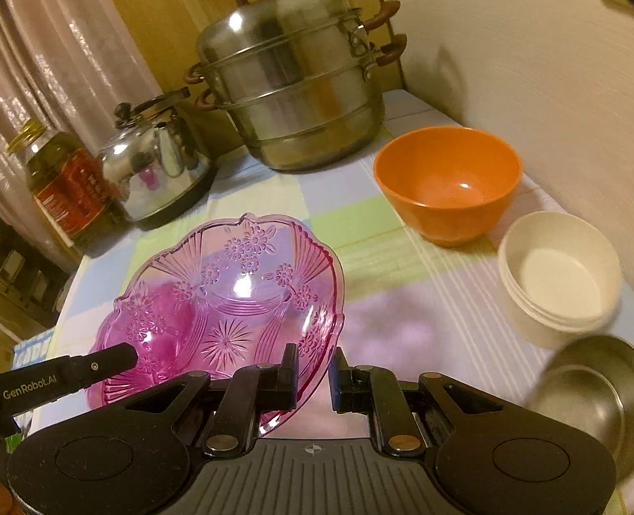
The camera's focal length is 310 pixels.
I need to know which of point (x=234, y=344) and point (x=182, y=188) is farther from the camera.
Point (x=182, y=188).
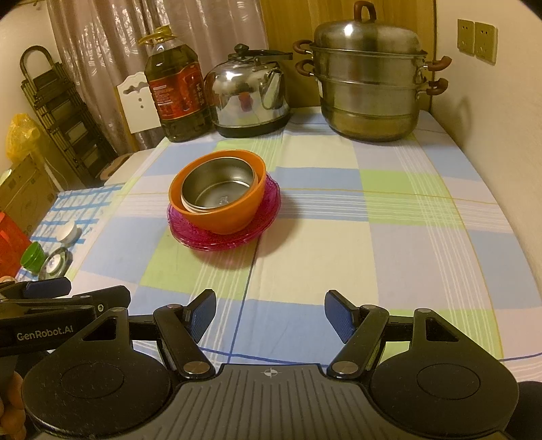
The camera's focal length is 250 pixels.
I need to know which of point (x=428, y=72) and point (x=90, y=137) is farther from the camera.
Point (x=90, y=137).
